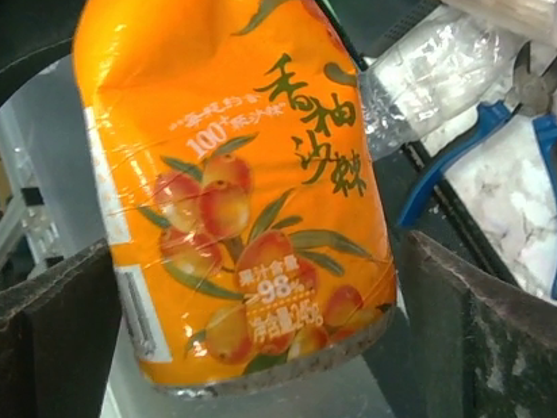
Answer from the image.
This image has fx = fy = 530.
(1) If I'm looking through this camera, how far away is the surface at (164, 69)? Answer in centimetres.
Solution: 10.0 cm.
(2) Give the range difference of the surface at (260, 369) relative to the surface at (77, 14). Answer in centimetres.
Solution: -5.0 cm.
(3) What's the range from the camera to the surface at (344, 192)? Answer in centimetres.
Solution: 10.9 cm.
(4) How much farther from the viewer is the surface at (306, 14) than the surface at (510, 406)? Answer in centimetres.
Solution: 3.1 cm.
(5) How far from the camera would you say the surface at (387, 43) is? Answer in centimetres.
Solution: 37.1 cm.
